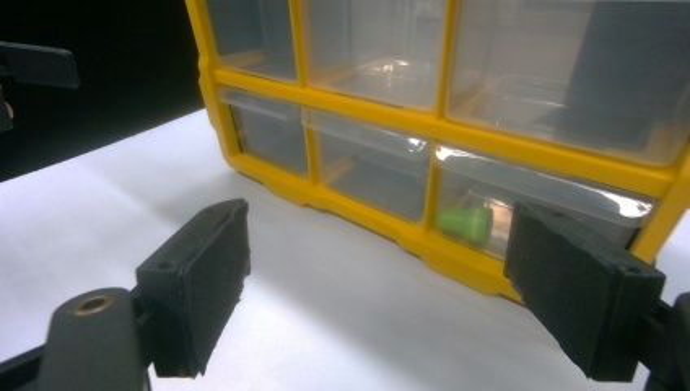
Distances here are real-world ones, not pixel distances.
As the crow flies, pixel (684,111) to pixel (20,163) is 639 millimetres.
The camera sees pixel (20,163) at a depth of 453 millimetres.
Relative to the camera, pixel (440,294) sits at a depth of 261 millimetres.
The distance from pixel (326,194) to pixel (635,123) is 229 millimetres.
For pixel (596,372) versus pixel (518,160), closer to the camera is pixel (596,372).
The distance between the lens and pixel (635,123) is 163 millimetres.
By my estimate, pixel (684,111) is 151 millimetres from the camera.
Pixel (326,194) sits 331 millimetres from the camera.
